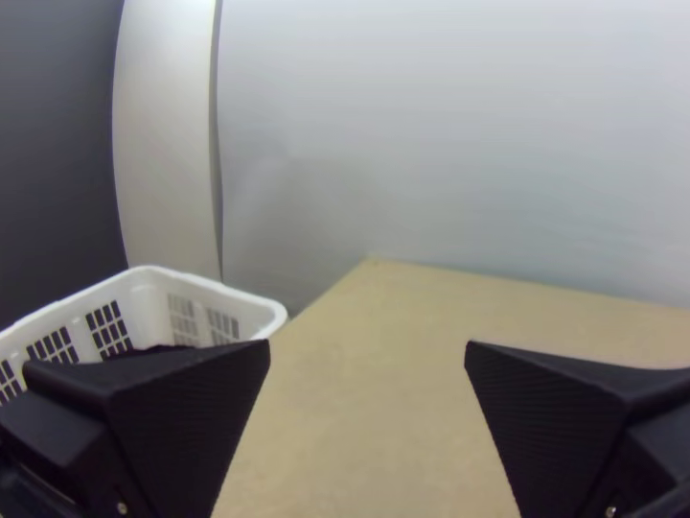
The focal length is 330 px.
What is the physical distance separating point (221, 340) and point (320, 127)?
41.7 cm

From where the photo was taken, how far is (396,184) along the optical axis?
22.17 inches

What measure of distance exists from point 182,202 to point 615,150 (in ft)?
3.19

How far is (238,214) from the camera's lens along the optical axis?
2.384ft

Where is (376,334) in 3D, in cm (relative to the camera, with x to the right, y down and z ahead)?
(3.6, 8.7, 37.4)

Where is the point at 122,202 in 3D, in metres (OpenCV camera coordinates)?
(-0.771, -0.195, 0.943)

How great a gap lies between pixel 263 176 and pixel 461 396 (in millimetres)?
570

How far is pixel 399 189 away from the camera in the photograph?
1.849ft

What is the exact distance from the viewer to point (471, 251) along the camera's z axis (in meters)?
0.55

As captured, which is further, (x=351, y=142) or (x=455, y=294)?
(x=351, y=142)

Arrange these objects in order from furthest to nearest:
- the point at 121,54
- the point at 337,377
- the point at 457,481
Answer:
the point at 121,54 → the point at 337,377 → the point at 457,481

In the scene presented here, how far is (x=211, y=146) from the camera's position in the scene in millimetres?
715

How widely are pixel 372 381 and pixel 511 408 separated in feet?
0.78

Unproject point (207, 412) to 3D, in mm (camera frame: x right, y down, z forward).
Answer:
(-33, 36, 68)

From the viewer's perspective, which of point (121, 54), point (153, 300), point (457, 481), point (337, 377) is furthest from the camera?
point (121, 54)

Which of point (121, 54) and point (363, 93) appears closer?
point (363, 93)

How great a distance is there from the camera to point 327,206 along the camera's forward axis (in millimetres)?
627

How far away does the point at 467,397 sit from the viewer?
0.27 meters

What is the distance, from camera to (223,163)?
70.4 cm

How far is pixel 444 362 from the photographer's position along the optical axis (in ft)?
1.05

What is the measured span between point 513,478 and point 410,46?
591mm

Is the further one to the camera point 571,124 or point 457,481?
point 571,124

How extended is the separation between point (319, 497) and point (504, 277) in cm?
48.0
